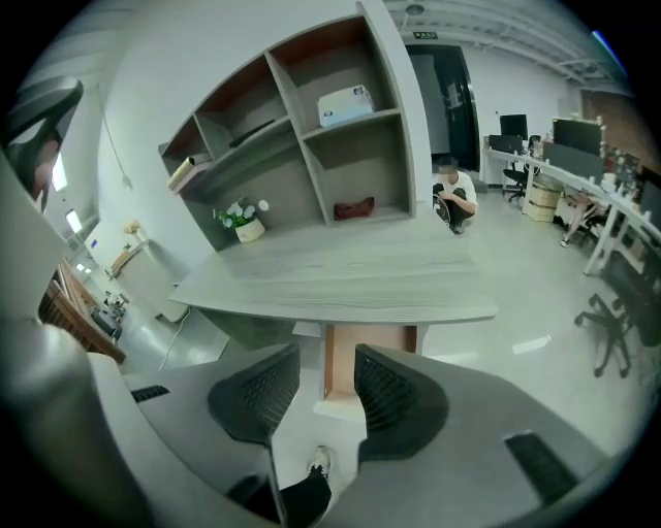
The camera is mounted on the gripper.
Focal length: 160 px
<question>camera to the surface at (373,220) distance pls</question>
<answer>17.0 inches</answer>
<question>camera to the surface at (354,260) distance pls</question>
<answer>12.2 inches</answer>
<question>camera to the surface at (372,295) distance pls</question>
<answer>8.9 inches</answer>
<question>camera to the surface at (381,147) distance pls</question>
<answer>15.2 inches</answer>
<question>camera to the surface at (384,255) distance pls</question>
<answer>11.6 inches</answer>
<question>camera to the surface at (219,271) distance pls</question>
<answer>19.2 inches</answer>
